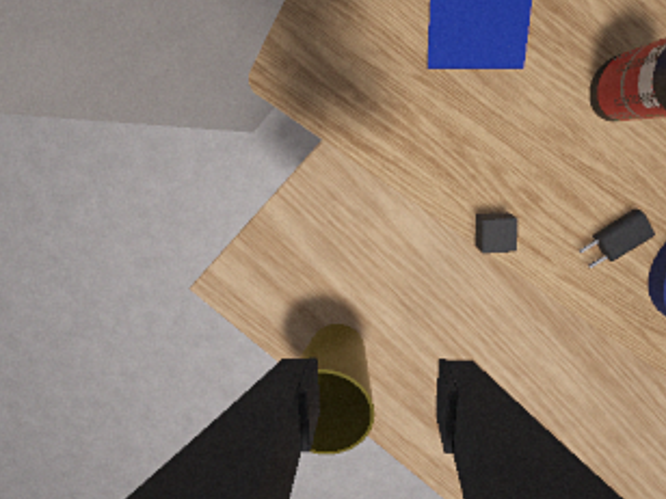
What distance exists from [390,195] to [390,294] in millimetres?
101

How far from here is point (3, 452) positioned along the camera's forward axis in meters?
1.71

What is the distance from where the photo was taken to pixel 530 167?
351 millimetres

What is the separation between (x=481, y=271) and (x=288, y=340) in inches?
8.51

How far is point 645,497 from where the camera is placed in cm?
42.5

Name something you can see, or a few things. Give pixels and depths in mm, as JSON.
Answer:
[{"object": "cup", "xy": [338, 394], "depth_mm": 394}, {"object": "plug", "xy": [621, 236], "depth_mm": 338}, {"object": "tile", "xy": [481, 9], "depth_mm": 321}, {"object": "cube", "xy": [496, 232], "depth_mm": 339}]

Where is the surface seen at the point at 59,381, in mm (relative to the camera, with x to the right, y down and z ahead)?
(-1008, 506, 1579)

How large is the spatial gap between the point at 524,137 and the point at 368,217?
0.16 m

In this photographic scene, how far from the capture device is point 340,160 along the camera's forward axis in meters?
0.38

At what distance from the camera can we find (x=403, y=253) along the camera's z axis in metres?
0.39

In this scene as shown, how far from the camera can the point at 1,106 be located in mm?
450

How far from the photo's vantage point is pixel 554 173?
0.35 m

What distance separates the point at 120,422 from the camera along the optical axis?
159.9cm

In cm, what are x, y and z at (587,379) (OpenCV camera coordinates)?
(28.4, 14.3, 39.6)
